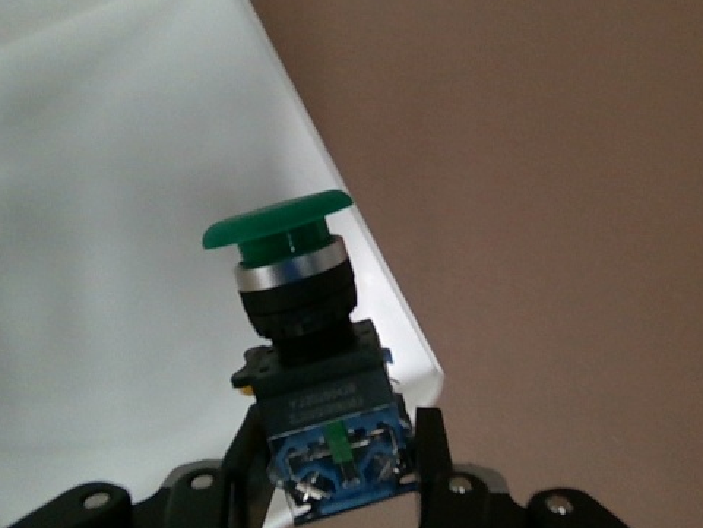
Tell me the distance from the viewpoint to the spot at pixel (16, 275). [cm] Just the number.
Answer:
29.1
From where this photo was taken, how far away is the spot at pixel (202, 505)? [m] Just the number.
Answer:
0.115
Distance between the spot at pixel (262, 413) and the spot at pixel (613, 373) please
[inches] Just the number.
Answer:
12.4
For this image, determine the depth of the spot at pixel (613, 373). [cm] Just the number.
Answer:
38.1
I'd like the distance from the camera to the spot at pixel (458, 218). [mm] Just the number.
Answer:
369
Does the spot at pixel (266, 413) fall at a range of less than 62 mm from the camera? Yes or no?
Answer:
no
